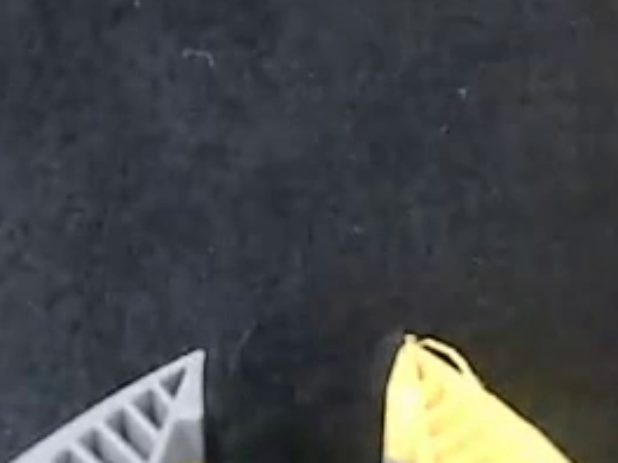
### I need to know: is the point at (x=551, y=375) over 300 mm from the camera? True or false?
False

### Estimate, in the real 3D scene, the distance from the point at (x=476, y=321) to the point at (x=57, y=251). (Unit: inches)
~2.1 in

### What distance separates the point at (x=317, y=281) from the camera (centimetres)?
I'd say 13.5 cm.

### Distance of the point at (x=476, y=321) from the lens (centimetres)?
It's about 13.5 cm away.

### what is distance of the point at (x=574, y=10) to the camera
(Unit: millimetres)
Somewhere near 137 mm.

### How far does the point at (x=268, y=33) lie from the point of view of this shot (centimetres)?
Roughly 13.7 cm from the viewpoint.

